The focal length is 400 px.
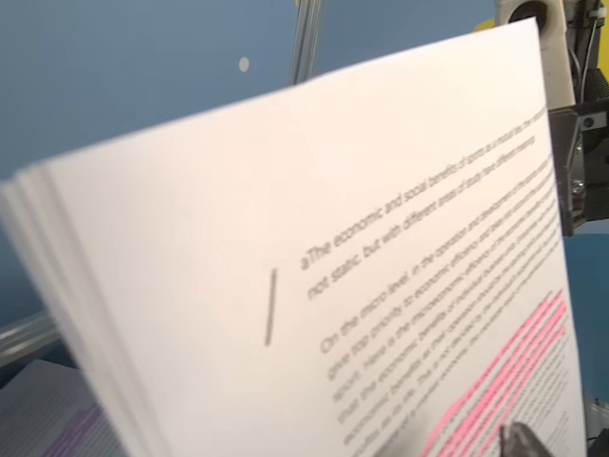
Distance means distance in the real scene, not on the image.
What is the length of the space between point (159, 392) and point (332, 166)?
4.5 centimetres

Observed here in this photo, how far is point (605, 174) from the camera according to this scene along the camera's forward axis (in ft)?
0.711

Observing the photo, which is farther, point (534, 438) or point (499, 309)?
point (499, 309)

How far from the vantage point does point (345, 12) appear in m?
0.787

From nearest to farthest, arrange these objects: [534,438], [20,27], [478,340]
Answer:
[534,438], [478,340], [20,27]

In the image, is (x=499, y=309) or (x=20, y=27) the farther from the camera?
(x=20, y=27)

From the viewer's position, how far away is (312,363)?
80 millimetres

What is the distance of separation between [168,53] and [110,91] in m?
0.098

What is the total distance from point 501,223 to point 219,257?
100mm

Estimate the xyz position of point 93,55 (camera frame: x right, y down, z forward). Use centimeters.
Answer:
(-24.7, -19.7, 53.0)

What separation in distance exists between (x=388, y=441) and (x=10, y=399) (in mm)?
620

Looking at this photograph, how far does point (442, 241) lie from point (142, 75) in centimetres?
58.2

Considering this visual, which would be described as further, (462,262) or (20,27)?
(20,27)

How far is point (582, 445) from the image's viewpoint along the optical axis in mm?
195

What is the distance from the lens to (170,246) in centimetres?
6.2

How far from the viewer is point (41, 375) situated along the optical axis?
608 mm

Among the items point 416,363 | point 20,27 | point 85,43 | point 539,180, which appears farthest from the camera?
point 85,43

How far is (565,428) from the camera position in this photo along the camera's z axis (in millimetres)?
177

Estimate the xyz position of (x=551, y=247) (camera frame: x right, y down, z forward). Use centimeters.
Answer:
(10.7, 0.8, 15.8)

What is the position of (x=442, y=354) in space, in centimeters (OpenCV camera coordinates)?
(3.9, 3.3, 10.8)

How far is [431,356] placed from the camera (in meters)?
0.105

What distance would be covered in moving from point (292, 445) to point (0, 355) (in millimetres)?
578

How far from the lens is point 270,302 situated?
2.90 inches
